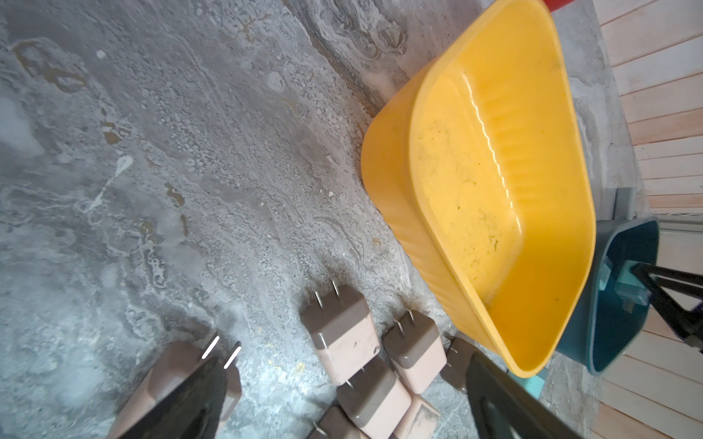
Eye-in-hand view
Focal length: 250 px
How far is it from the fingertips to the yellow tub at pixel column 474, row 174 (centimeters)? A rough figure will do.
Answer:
approximately 21 cm
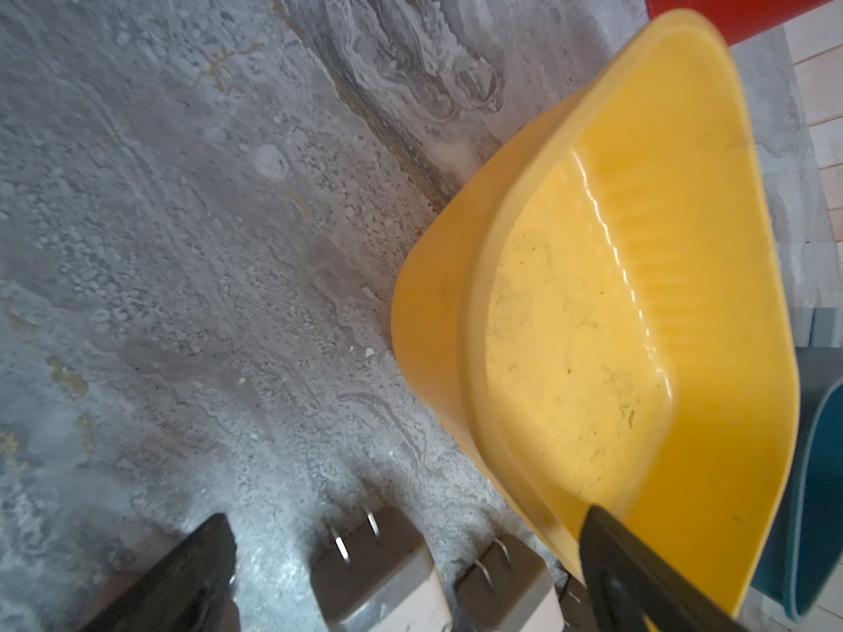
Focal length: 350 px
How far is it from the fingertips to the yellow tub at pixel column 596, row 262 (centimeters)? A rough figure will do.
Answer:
approximately 17 cm
